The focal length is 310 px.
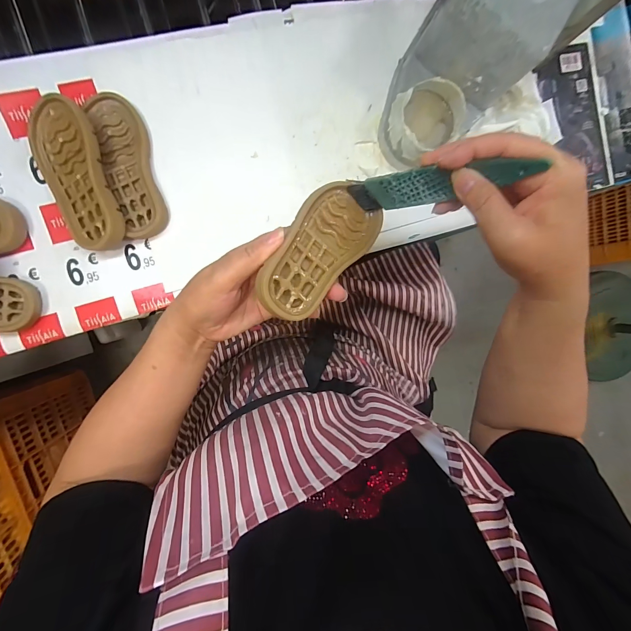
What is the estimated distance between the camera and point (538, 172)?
0.611 ft

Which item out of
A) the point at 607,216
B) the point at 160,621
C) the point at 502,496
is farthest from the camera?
the point at 607,216

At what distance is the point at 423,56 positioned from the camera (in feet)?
1.045

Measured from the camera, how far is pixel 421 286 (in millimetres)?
463

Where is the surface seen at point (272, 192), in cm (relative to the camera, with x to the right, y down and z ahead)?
(-4.7, -13.6, 34.0)

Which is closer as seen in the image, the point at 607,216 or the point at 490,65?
the point at 490,65

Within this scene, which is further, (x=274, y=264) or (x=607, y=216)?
(x=607, y=216)

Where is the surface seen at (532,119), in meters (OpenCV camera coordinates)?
(0.254, -0.229, 0.360)

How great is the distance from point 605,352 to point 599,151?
1422mm

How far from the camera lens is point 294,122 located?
343 mm

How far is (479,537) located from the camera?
19.1 cm

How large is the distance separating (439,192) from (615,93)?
0.416 meters

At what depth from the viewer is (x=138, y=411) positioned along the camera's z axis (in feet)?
0.892

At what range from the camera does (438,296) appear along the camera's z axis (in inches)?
17.85

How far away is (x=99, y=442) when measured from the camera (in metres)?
0.280

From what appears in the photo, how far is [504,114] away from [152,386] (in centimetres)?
48.0

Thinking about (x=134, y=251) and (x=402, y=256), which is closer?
(x=134, y=251)

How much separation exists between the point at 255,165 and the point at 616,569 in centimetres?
42.9

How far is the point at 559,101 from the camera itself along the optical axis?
40.5 cm

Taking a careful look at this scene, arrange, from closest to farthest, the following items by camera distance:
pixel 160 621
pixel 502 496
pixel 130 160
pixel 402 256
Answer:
pixel 160 621, pixel 502 496, pixel 130 160, pixel 402 256

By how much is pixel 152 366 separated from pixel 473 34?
0.412m

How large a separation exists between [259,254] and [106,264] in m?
0.200

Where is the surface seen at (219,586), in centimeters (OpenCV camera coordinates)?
(-4.3, 12.3, 14.0)
